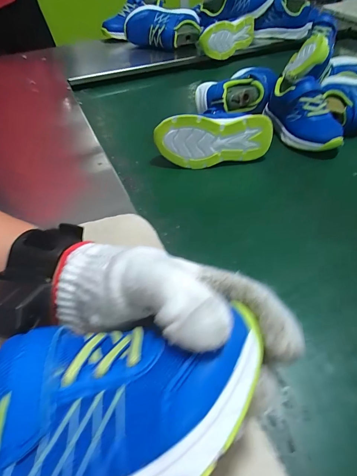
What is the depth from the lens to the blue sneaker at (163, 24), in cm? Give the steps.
Edges: (124, 23), (200, 31)
Real size parallel to the image plane ≈ 19.2 cm
Size in the image = √((200 - 124)² + (31 - 23)²) = 76 px
Focal length ≈ 300 px
Depth = focal length · real size / size in the image = 300 · 19.2 / 76 = 75.8 cm
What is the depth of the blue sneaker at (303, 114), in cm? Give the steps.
Edges: (280, 76), (340, 145)
Real size parallel to the image plane ≈ 14.4 cm
Size in the image = √((340 - 280)² + (145 - 76)²) = 91 px
Depth = focal length · real size / size in the image = 300 · 14.4 / 91 = 47.5 cm
